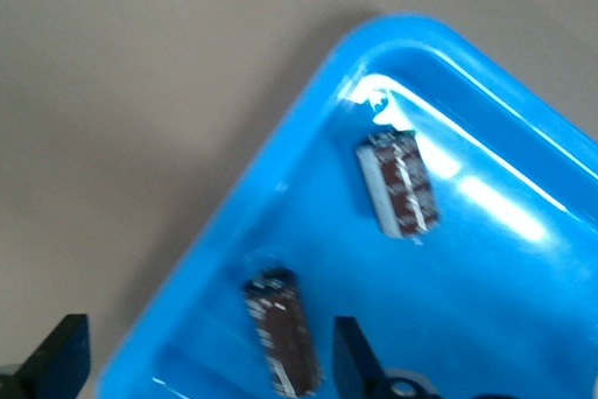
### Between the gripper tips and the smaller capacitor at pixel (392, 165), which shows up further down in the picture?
the gripper tips

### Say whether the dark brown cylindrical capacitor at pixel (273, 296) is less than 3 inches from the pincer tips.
yes

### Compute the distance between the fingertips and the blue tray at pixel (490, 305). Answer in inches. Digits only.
6.8

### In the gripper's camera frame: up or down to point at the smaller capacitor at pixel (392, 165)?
up

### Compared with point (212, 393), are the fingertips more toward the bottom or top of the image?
top

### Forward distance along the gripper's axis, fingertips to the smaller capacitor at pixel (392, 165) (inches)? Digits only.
1.8

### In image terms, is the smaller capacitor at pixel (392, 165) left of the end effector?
no

